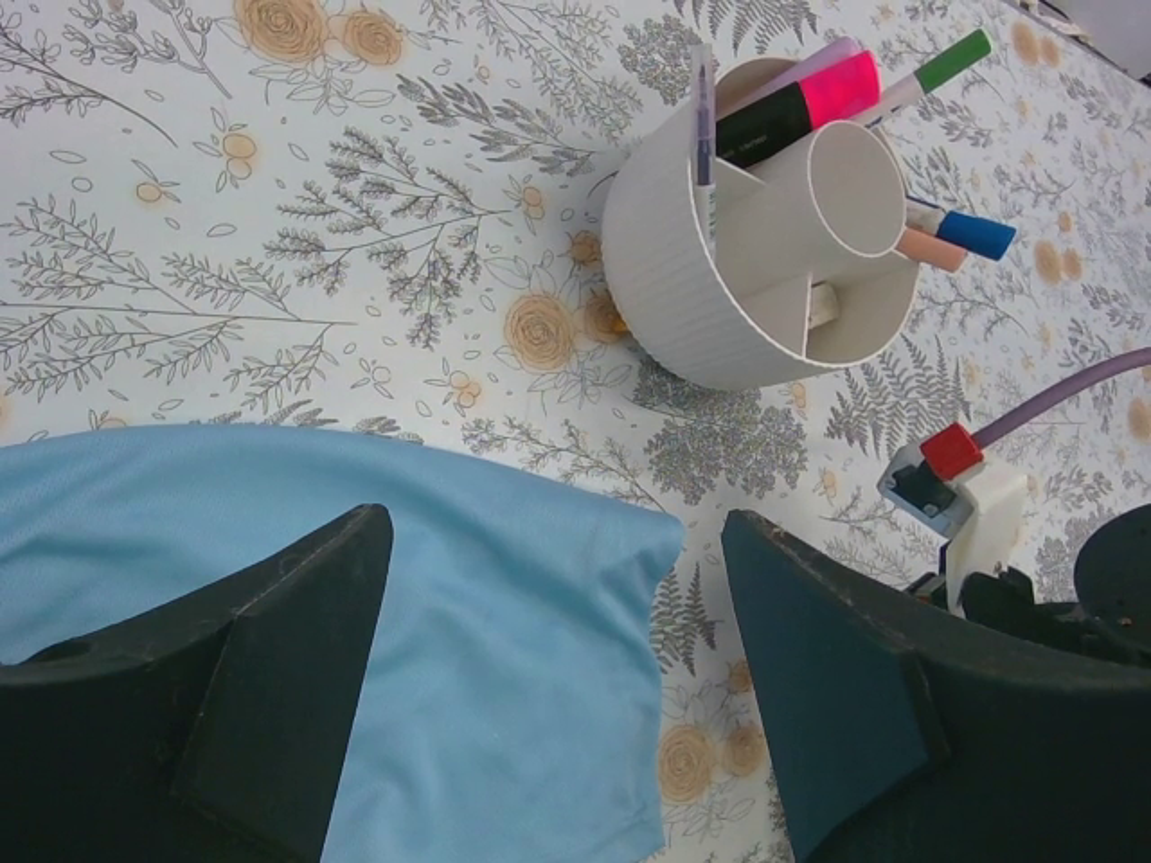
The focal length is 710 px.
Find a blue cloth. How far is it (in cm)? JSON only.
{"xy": [506, 732], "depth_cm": 30.6}
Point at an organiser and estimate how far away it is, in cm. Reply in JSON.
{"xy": [817, 214], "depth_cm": 28.9}
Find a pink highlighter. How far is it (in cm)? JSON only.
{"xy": [840, 49], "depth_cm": 31.1}
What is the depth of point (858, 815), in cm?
8.4
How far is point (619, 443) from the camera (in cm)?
37.3
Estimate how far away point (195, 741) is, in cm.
7.3
